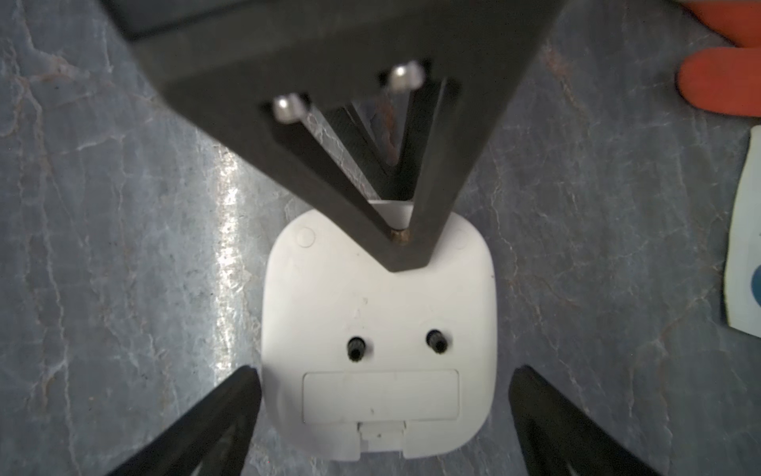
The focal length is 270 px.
lateral move to align with the small white rounded-square plastic alarm at <394, 390>: 0.4 centimetres right.
